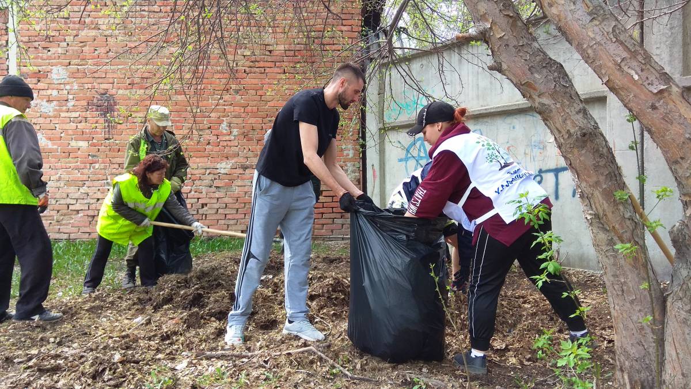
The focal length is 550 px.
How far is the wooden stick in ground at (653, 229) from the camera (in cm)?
222.3
